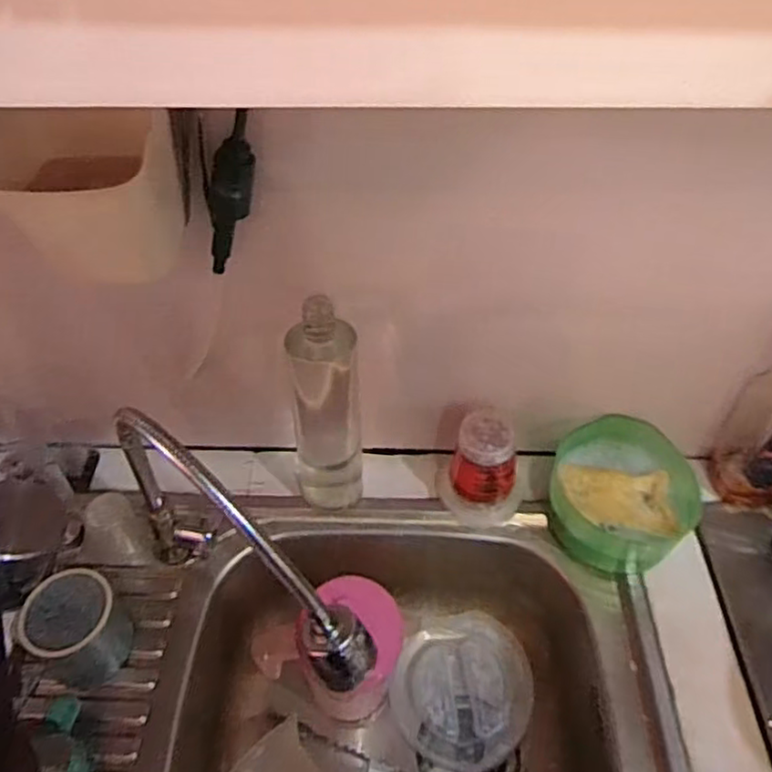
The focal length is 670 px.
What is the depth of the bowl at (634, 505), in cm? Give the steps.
Opposite edges: (620, 414), (620, 576)
Actual size ≈ 18.1 cm
Size in the image = 576 − 414 = 162 px
Depth = focal length × actual size / size in the image = 670 × 18.1 / 162 = 74.9 cm
